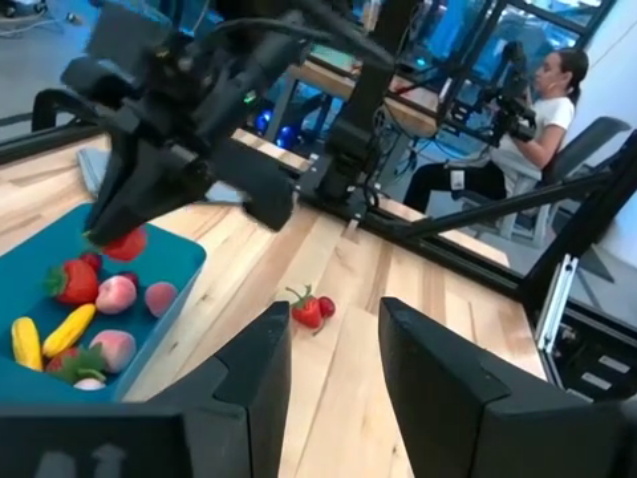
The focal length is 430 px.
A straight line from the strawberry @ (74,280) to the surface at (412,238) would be 52.0 cm long.
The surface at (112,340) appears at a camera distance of 32.1 cm.
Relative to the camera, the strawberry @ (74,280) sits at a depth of 35.4 cm.
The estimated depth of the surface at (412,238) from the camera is 72.5 cm.
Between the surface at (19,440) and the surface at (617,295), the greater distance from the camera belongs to the surface at (617,295).
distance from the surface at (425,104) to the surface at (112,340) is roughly 207.3 cm
